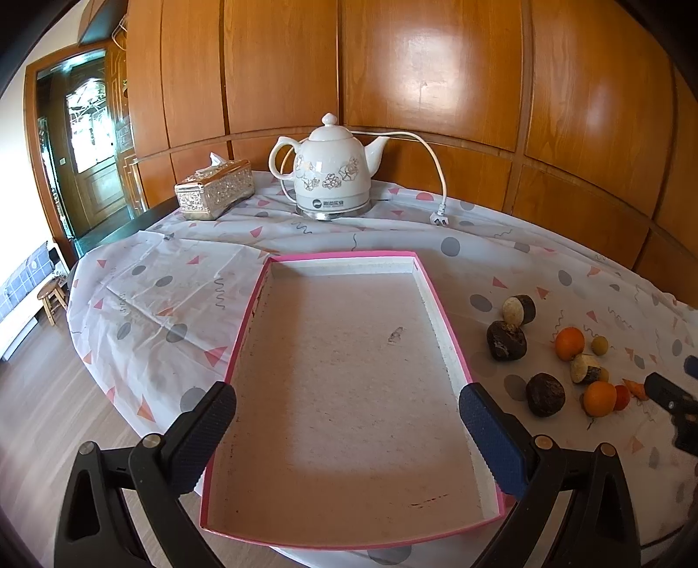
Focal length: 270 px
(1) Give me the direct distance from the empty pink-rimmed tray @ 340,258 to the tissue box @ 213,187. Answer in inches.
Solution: 15 in
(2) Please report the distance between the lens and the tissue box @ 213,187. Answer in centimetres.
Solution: 49 cm
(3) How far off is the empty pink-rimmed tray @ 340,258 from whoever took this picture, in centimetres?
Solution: 33 cm
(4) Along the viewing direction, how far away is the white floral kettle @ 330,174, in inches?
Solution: 17 in
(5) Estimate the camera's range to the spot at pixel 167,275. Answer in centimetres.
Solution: 36 cm
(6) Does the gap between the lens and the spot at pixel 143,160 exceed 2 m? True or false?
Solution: False
